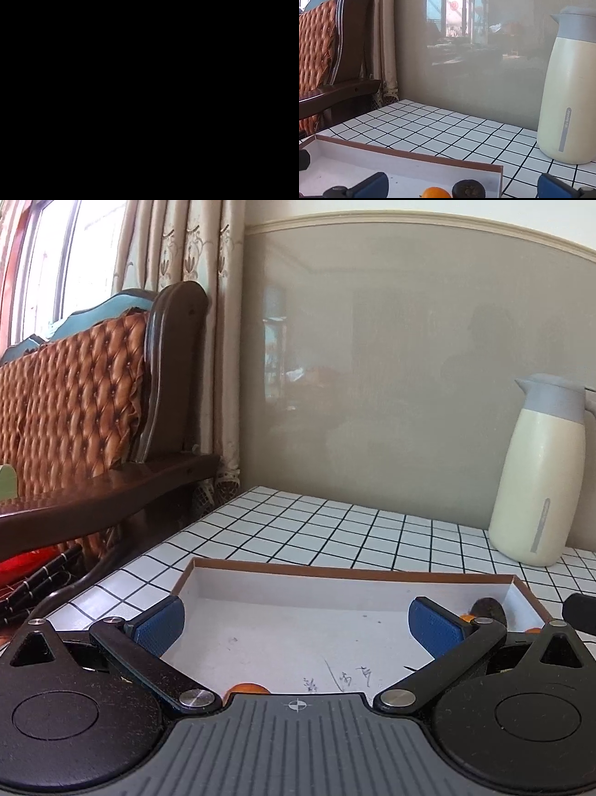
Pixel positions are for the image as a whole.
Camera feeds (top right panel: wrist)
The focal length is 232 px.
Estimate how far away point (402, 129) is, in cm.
51.0
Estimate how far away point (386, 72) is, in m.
0.707
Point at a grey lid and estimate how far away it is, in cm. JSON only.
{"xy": [583, 24], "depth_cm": 31.1}
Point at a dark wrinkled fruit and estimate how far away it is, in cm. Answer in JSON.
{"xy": [468, 194], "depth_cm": 28.3}
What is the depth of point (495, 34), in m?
0.532
